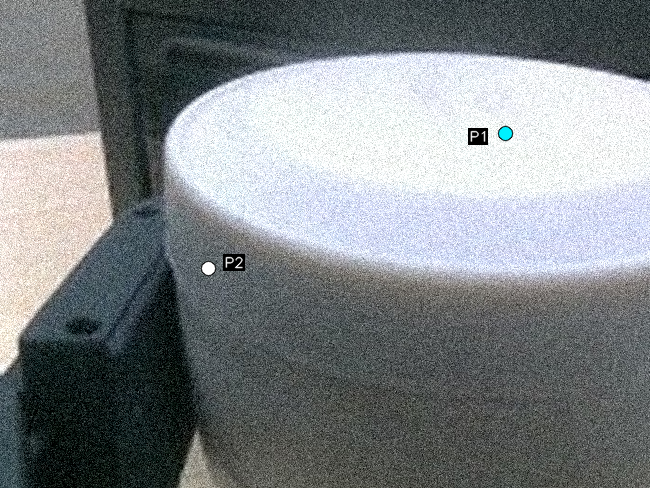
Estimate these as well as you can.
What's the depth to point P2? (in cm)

around 7.2 centimetres

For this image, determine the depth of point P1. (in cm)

around 8.1 centimetres

